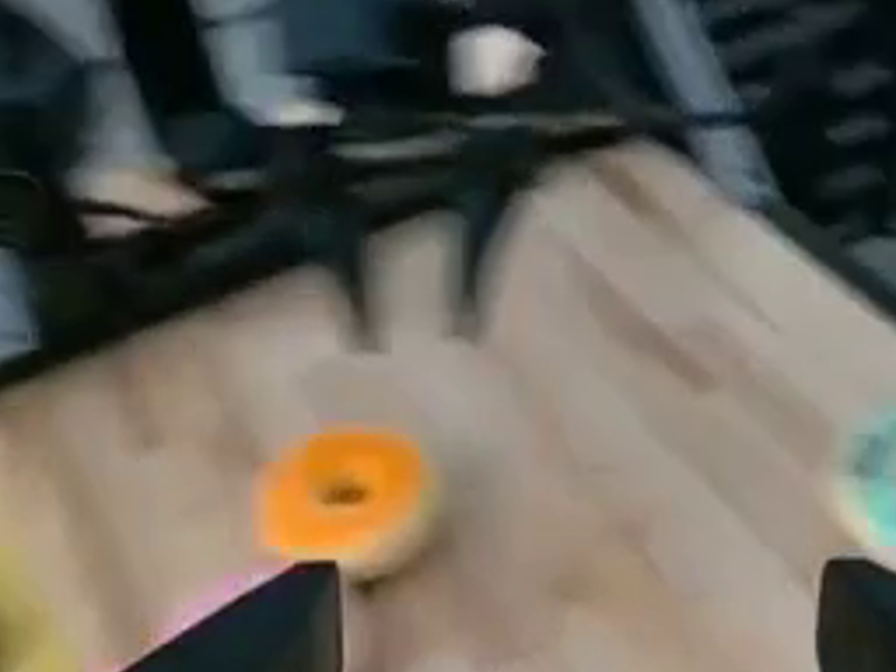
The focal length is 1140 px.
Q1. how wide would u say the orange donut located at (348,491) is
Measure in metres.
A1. Approximately 0.080 metres.

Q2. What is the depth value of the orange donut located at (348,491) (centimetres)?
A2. Roughly 50.7 centimetres.

